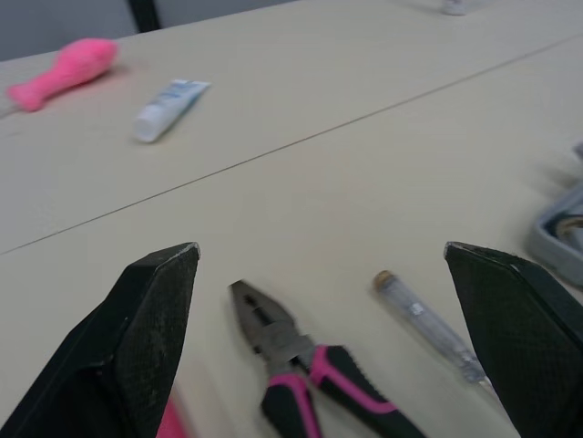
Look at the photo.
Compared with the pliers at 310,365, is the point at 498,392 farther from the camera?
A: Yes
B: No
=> B
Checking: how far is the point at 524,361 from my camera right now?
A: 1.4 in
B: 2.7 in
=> B
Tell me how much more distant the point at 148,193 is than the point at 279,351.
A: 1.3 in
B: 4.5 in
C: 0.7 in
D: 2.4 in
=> B
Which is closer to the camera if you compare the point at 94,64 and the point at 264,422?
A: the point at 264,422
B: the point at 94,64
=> A
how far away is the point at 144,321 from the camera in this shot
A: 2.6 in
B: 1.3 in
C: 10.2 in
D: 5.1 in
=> A
